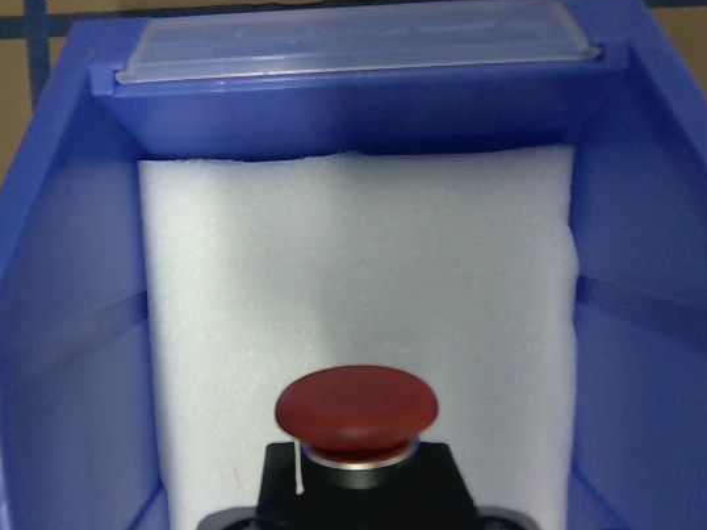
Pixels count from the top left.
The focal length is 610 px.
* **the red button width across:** 4cm
